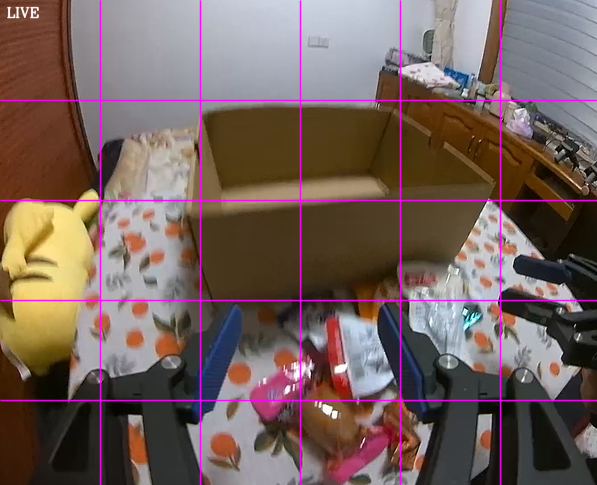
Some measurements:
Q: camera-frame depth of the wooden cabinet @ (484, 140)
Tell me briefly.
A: Estimated at 1231 millimetres.
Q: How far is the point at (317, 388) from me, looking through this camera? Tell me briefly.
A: It's 192 millimetres away.
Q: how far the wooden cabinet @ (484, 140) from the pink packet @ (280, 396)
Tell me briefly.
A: approx 1646 millimetres
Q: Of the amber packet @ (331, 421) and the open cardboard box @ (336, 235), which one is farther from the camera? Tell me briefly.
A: My answer is the open cardboard box.
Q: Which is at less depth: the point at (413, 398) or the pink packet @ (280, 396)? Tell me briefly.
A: The point at (413, 398) is nearer.
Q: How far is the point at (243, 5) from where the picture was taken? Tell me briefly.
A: That's 1353 millimetres.
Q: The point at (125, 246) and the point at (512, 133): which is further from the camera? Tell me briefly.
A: It would be the point at (512, 133).
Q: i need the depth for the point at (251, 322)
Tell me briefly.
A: I'd say 257 millimetres.
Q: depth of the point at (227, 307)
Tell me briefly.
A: Roughly 113 millimetres.
